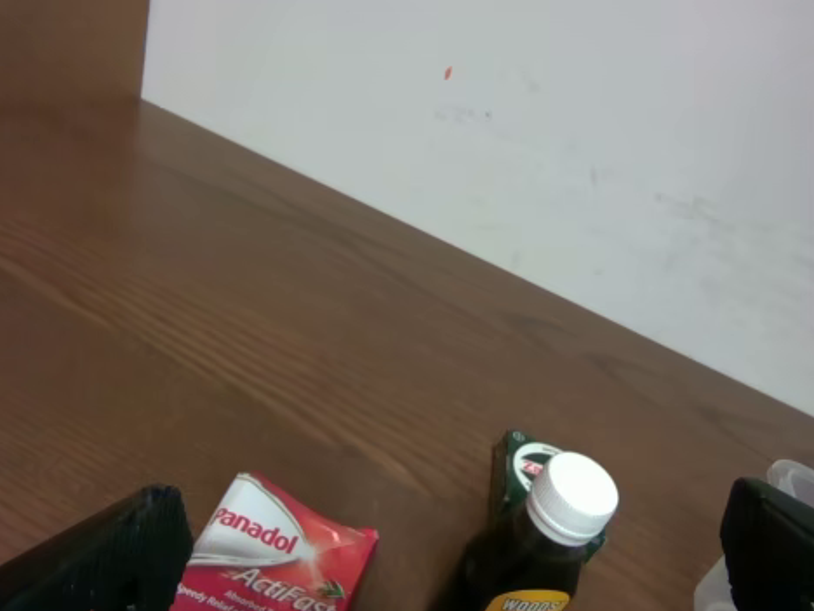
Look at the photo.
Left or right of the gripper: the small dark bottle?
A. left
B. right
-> B
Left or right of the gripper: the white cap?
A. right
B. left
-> A
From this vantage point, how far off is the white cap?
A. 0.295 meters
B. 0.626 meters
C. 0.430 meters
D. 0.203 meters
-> D
